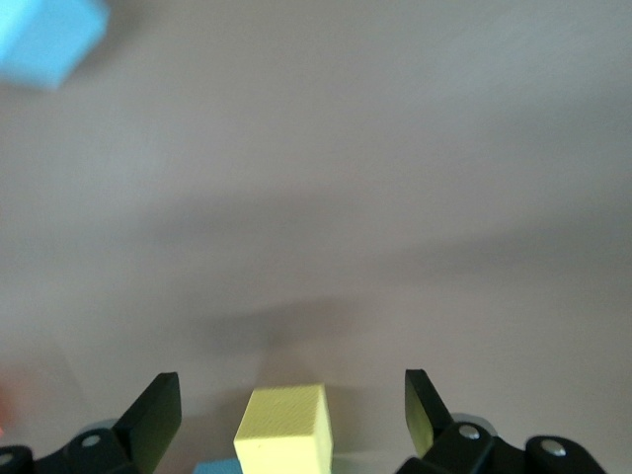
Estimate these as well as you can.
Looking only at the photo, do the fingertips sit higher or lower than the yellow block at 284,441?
higher
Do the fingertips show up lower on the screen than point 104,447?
no
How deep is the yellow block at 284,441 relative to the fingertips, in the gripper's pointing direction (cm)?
around 10 cm
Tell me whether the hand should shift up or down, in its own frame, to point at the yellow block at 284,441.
down
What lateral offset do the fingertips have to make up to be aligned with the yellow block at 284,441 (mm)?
left by 12 mm
